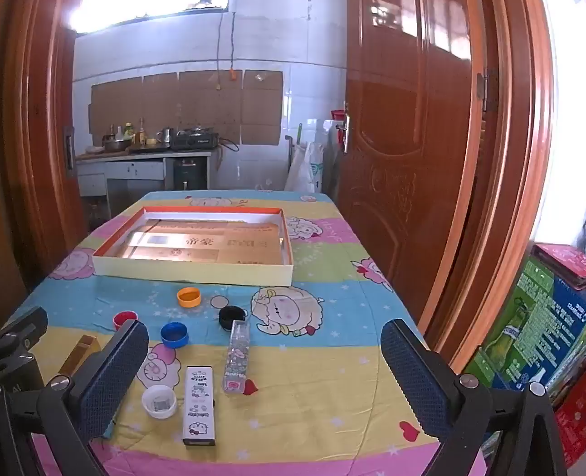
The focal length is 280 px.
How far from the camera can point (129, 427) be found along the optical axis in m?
0.159

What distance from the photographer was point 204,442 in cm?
16.1

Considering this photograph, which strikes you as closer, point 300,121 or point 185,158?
point 185,158

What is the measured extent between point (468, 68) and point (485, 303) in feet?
1.694

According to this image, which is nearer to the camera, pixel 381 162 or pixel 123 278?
pixel 123 278

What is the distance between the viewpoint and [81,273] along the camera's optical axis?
0.341m

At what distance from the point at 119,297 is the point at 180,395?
0.176 meters

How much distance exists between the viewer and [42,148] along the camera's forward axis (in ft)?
0.992

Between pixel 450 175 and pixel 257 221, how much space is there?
45.9 cm

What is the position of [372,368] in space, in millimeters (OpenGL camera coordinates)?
(83, -132, -256)

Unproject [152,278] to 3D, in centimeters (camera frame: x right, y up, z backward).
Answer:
(-19.6, -5.7, -35.5)

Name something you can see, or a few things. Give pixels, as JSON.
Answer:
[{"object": "clear tube", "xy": [237, 357]}]

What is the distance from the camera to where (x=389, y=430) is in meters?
0.188

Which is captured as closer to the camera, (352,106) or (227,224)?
(227,224)

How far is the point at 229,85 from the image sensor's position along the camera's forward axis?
6.754 feet

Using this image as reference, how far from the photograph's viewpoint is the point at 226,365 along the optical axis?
22.7 cm

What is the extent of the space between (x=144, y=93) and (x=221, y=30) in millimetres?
865

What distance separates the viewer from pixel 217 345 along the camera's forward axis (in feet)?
0.879
